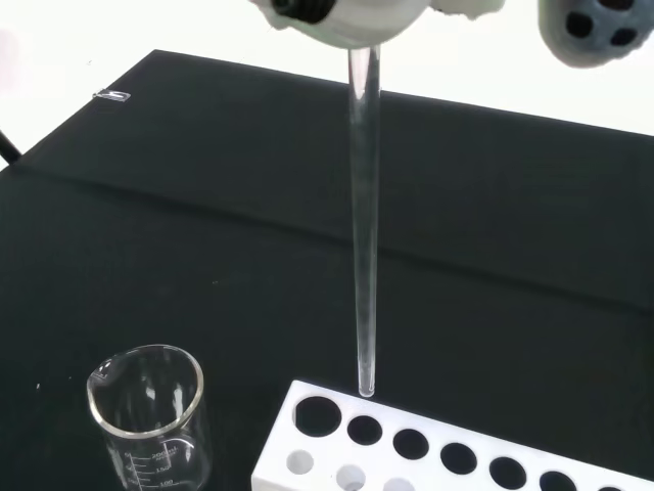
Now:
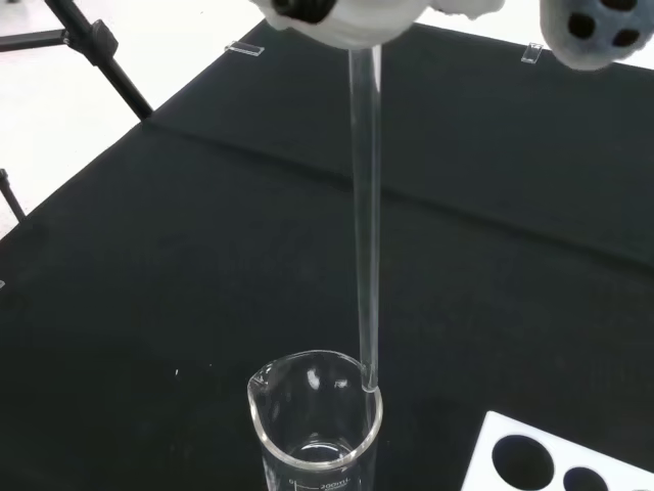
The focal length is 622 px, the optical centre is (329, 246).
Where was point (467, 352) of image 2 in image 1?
[302, 346]
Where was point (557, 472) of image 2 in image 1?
[343, 421]
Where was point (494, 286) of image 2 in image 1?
[328, 291]
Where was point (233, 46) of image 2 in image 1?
[100, 93]
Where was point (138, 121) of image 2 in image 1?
[7, 164]
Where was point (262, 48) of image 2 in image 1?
[128, 94]
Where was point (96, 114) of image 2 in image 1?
out of view
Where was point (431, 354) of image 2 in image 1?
[271, 351]
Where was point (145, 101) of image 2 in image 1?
[14, 147]
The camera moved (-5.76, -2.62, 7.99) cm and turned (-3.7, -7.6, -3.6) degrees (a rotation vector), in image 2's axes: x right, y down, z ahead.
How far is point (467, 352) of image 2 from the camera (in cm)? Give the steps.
In image 1: (302, 346)
Lens distortion: small
With the camera's turn undone = (302, 346) rotated by (3.7, 7.6, 3.6) degrees = (380, 306)
Shift in x = 380 - 467 = -87 px
Pixels from centre = 380 - 329 = 51 px
Depth = (focal length * move right - pixels from centre * move ahead) / shift = (622 * (-5.76) - 51 * 7.99) / (-87) = (-3582.72 - 407.49) / (-87) = -3990.21 / (-87) = 45.9 cm
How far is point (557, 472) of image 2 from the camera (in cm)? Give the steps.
In image 1: (343, 421)
Lens distortion: small
With the camera's turn undone = (343, 421) rotated by (3.7, 7.6, 3.6) degrees = (416, 383)
Shift in x = 416 - 557 = -141 px
Pixels from centre = 416 - 329 = 87 px
Depth = (focal length * move right - pixels from centre * move ahead) / shift = (622 * (-5.76) - 87 * 7.99) / (-141) = (-3582.72 - 695.13) / (-141) = -4277.85 / (-141) = 30.3 cm
